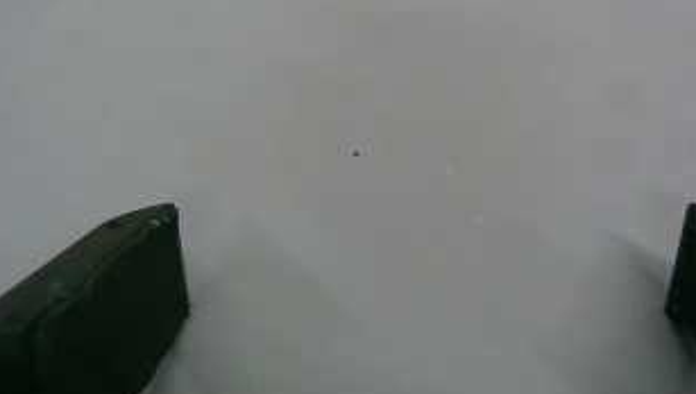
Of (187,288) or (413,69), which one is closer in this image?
(187,288)

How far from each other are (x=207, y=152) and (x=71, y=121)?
35 millimetres

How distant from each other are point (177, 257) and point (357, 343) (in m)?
0.037

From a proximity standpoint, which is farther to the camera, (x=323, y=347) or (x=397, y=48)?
(x=397, y=48)

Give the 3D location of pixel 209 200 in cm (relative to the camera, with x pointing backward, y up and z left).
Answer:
(-11.0, -0.1, 3.0)

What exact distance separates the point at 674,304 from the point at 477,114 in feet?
0.187

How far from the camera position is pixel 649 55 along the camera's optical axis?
11.9cm

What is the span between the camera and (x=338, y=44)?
0.414 feet

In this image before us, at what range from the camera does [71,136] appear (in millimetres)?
119

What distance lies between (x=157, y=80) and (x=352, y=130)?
2.00 inches

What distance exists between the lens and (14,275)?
0.346ft

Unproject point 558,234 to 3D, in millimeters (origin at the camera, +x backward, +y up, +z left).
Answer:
(-101, -8, -44)

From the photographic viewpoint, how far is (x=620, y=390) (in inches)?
3.43

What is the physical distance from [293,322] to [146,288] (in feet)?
0.103

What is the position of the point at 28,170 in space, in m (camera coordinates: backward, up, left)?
(-0.116, 0.006, 0.072)

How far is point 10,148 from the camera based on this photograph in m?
0.119

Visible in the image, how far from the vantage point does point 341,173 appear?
110mm

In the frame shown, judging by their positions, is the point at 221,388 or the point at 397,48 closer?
the point at 221,388

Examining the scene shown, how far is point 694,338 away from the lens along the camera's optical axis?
82mm

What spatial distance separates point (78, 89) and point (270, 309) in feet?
0.248

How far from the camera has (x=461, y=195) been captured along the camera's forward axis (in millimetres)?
106
